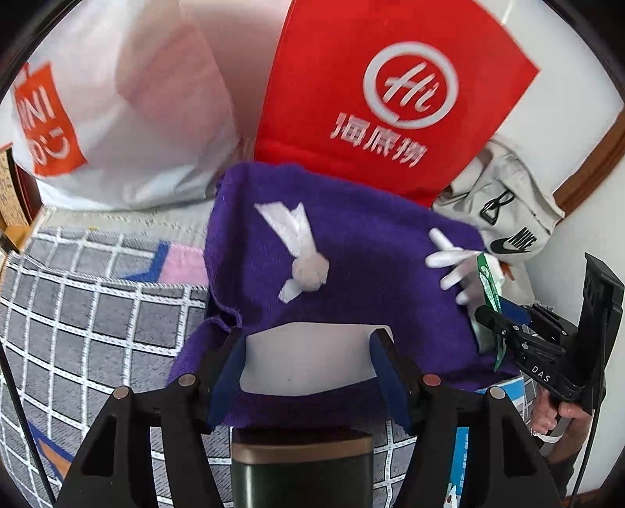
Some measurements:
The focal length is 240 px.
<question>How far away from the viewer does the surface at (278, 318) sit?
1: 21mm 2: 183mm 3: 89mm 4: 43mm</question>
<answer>2: 183mm</answer>
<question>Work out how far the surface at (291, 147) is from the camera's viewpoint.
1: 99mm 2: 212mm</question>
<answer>2: 212mm</answer>
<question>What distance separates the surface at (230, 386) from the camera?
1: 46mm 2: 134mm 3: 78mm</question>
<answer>3: 78mm</answer>
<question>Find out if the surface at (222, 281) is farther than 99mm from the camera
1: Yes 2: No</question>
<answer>1: Yes</answer>
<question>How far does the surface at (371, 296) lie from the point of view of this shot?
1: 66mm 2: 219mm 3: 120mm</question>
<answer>2: 219mm</answer>
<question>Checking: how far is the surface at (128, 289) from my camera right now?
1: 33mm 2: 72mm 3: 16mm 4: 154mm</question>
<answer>4: 154mm</answer>
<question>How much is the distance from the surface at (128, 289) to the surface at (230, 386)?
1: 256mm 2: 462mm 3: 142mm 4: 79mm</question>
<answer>3: 142mm</answer>
